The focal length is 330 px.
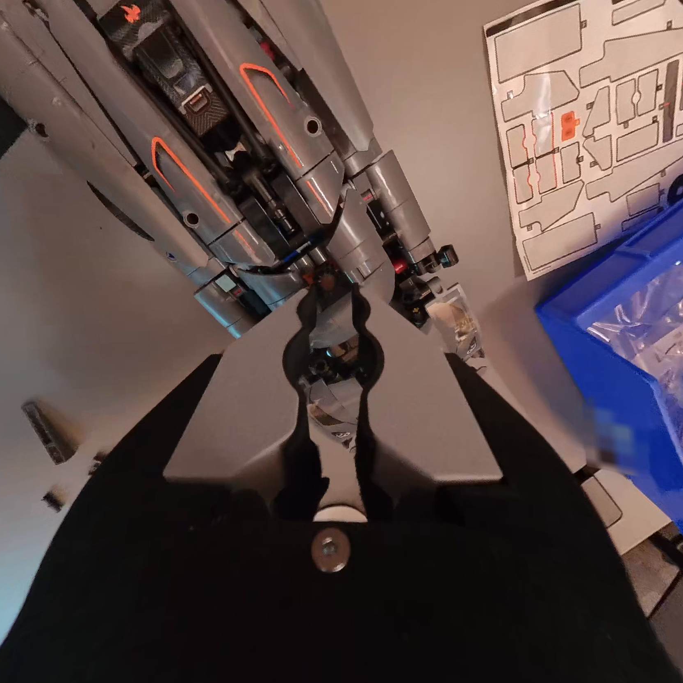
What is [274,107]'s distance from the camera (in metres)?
0.119

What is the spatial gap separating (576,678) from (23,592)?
423 millimetres

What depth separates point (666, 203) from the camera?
0.243 meters

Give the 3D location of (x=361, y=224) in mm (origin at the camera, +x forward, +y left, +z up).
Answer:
(147, -9, 54)

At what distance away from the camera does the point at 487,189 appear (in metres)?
0.219

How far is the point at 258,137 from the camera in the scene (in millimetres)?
122

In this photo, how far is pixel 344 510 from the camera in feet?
1.024

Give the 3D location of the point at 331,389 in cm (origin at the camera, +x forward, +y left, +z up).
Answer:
(19.8, 0.6, -2.7)

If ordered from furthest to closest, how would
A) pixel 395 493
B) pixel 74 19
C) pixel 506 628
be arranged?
1. pixel 74 19
2. pixel 395 493
3. pixel 506 628

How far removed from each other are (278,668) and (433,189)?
0.231 m

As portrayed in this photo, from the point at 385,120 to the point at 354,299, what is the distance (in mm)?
137

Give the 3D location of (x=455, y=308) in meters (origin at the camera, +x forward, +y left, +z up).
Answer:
(0.194, -0.067, 0.021)

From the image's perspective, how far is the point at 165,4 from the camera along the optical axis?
102 mm

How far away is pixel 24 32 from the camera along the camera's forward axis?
10.1 cm

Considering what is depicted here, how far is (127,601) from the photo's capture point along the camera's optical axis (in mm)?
46

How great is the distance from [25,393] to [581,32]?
1.382ft

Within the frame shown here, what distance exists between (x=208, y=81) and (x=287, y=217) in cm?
5.4

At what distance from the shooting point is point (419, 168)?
206mm

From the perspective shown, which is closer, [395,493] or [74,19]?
[395,493]

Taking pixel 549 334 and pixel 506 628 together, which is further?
pixel 549 334

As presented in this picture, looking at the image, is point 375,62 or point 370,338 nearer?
point 370,338

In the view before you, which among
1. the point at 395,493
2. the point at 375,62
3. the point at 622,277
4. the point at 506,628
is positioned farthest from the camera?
the point at 622,277

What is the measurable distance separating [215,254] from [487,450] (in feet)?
0.436
